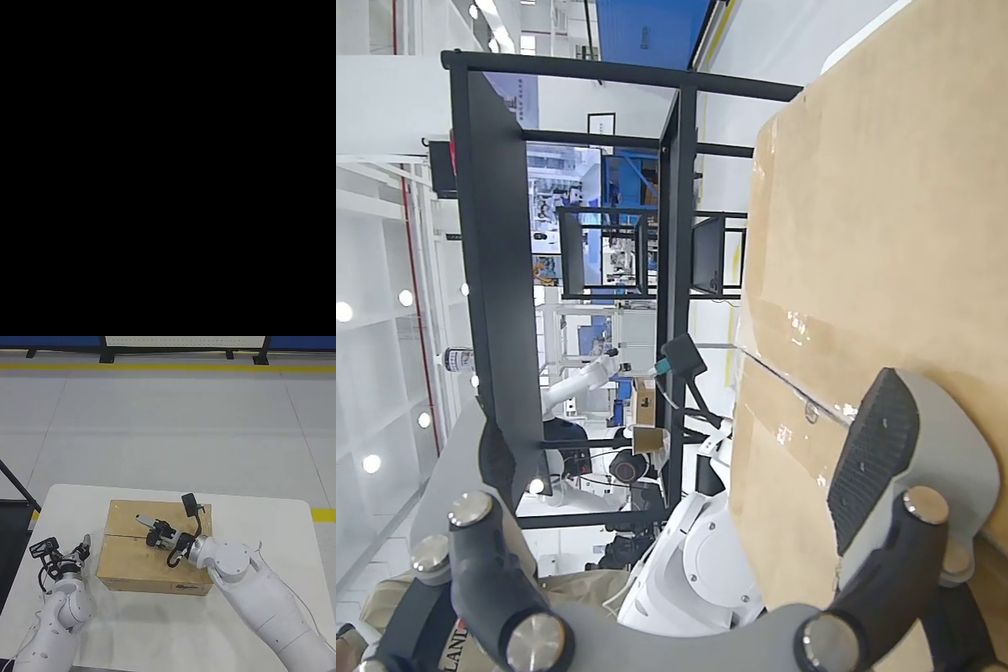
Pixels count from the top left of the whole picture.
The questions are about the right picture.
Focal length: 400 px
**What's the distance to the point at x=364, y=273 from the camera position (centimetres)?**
~465.3 cm

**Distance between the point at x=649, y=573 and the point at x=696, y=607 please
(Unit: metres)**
~0.050 m

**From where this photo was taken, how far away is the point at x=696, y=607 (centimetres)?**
~32.6 cm

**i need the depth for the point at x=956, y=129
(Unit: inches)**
~3.6 in

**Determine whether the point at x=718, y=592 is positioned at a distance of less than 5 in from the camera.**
nope

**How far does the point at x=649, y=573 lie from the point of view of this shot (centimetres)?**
~34.8 cm

